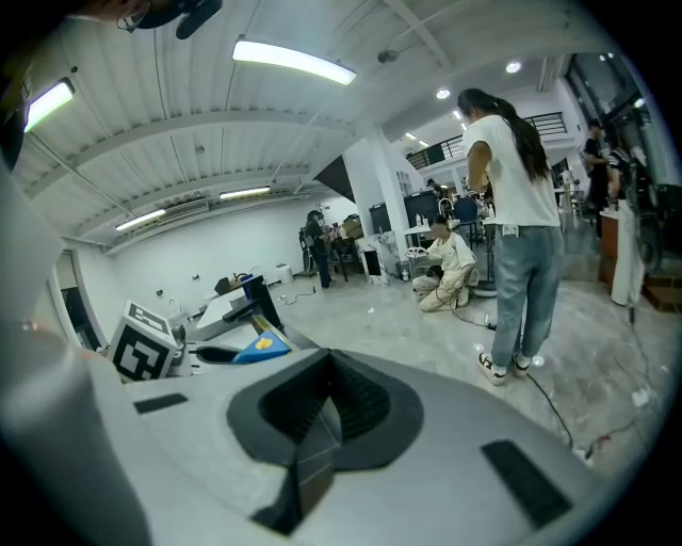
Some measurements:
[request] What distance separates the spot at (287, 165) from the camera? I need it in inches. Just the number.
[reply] 124.1
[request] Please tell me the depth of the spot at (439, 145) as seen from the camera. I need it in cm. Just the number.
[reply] 432.3
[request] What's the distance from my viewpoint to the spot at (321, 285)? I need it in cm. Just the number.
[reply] 341.4
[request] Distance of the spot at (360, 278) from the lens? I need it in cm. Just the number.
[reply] 306.2
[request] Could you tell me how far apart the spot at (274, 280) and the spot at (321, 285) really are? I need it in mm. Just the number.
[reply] 1903
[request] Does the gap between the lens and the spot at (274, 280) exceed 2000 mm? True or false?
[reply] true
